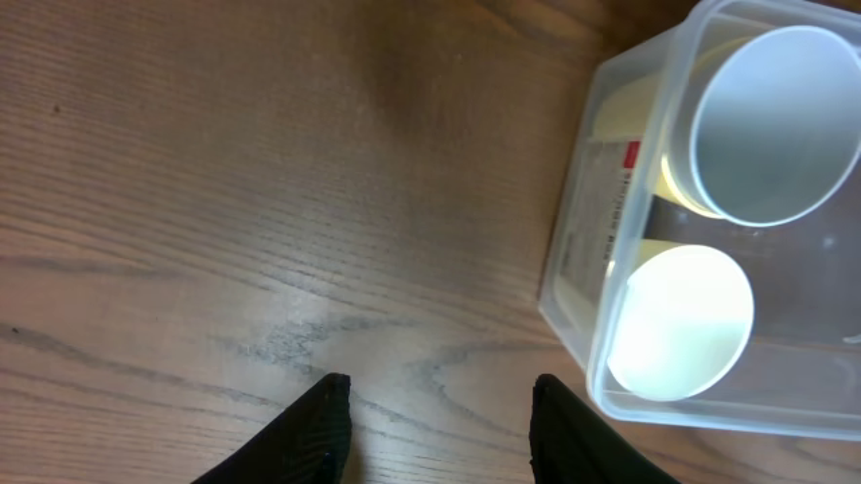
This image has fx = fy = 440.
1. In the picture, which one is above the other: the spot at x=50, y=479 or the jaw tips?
The jaw tips
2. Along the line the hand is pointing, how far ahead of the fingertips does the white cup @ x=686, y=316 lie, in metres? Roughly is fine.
0.10 metres
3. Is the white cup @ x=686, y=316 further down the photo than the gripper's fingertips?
No
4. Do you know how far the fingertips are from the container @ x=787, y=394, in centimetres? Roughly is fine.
39 centimetres
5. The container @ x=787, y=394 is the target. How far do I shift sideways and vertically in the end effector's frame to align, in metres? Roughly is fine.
Right: 0.28 metres, down: 0.18 metres
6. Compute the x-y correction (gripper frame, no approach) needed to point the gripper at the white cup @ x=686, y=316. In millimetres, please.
Right: 121 millimetres, down: 48 millimetres
